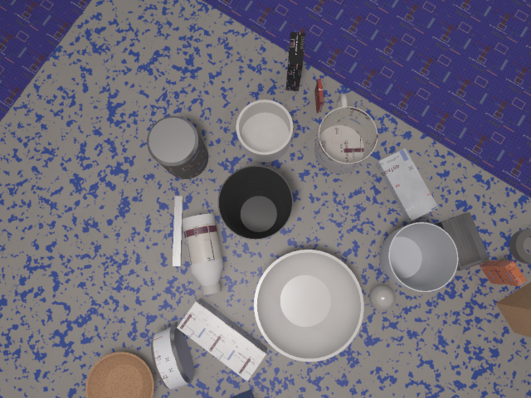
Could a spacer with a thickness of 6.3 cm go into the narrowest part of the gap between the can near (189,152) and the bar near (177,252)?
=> no
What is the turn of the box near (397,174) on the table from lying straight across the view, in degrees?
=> 64°
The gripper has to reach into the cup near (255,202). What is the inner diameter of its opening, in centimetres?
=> 9.5 cm
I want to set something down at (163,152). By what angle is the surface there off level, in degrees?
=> 0°
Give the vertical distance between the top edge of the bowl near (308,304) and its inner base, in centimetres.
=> 6.2 cm
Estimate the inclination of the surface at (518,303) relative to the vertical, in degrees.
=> 0°
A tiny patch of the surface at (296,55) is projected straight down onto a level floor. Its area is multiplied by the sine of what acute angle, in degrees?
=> 90°
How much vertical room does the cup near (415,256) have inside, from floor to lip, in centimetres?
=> 10.3 cm
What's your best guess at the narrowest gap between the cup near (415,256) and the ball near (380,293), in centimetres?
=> 1.2 cm
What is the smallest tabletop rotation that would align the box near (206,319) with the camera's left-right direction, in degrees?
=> 36°
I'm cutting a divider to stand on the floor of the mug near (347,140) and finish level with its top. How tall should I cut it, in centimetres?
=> 7.9 cm
